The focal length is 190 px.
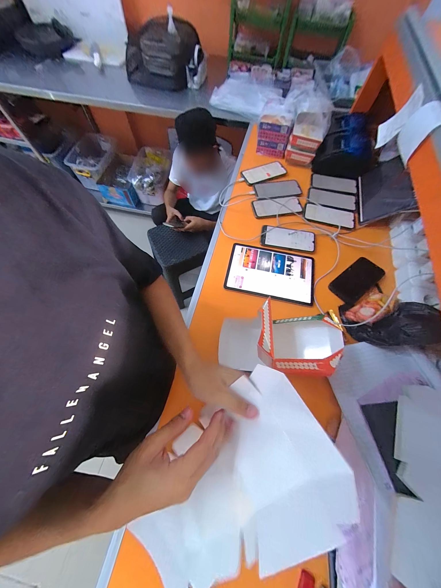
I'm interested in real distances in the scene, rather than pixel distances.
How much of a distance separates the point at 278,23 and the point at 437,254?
3.535ft

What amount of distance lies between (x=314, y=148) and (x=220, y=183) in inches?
18.77

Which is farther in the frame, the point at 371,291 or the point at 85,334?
the point at 371,291

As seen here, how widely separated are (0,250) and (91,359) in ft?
0.369

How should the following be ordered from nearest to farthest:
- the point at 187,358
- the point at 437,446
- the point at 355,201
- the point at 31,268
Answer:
the point at 31,268
the point at 187,358
the point at 437,446
the point at 355,201

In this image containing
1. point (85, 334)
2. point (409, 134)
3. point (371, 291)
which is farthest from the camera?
point (371, 291)

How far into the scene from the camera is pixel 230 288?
0.552 metres

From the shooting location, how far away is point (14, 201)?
0.157 m

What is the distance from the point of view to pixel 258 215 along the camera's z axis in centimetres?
67.0

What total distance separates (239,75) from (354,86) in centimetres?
54.0

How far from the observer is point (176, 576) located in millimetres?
314

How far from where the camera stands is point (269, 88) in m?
0.922

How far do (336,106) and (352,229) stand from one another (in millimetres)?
508

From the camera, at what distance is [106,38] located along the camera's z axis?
1.012 metres

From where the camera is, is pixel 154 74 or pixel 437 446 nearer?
pixel 437 446

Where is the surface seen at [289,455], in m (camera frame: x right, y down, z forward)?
(0.082, 0.193, 0.231)

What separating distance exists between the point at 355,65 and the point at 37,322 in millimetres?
1354

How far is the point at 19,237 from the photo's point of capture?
0.154 metres

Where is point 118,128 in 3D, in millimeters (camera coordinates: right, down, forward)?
(-829, -1349, 1579)

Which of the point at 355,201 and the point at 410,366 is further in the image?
the point at 355,201

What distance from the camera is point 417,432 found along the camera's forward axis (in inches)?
13.63

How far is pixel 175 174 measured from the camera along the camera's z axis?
1.071 m

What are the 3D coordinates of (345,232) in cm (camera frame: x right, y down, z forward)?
(41.2, -20.3, 63.8)
